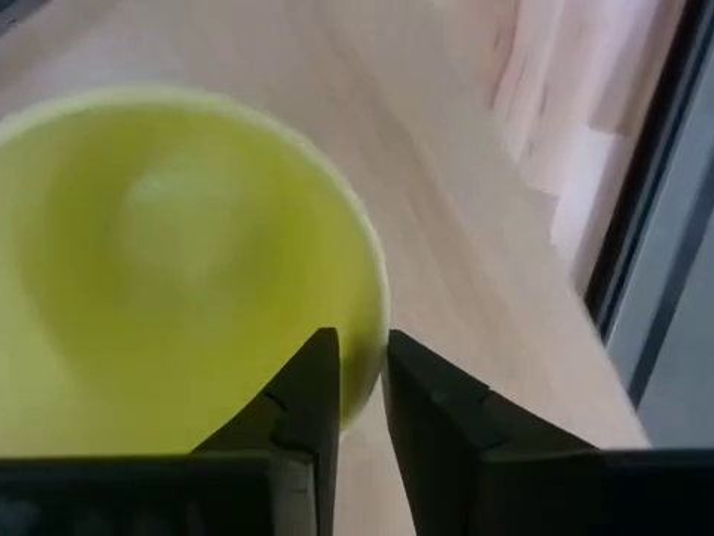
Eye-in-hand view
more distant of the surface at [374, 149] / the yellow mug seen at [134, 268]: The surface at [374, 149]
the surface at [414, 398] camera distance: 3.3 in
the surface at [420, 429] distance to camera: 3.2 in
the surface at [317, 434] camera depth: 2.5 in
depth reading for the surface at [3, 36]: 5.2 in
